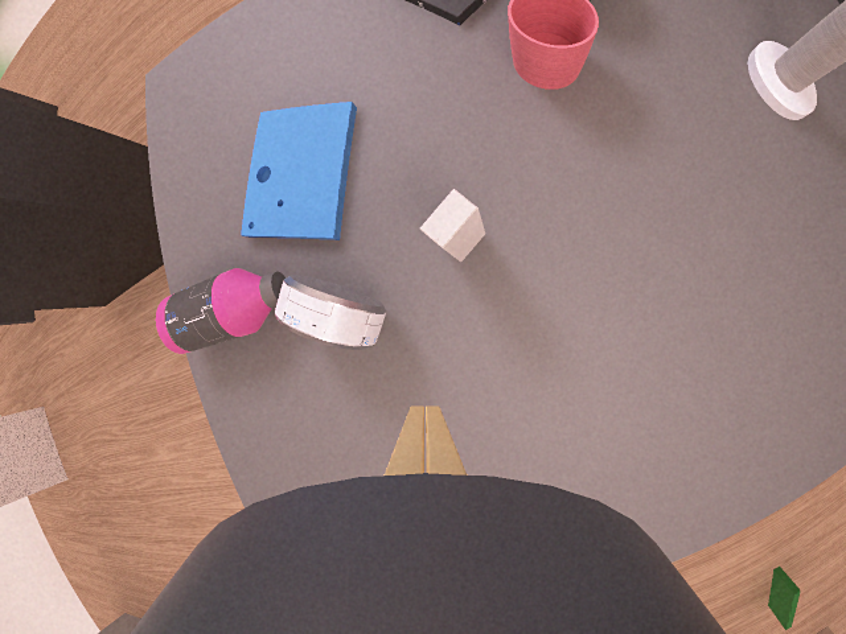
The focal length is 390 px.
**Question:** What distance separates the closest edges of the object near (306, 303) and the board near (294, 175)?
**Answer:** 3.7 cm.

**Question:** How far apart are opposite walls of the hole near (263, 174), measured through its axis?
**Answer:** 1.7 cm.

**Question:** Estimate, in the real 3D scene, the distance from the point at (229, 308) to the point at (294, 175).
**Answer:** 13.6 cm.

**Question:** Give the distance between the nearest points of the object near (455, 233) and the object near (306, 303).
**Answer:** 6.4 cm.

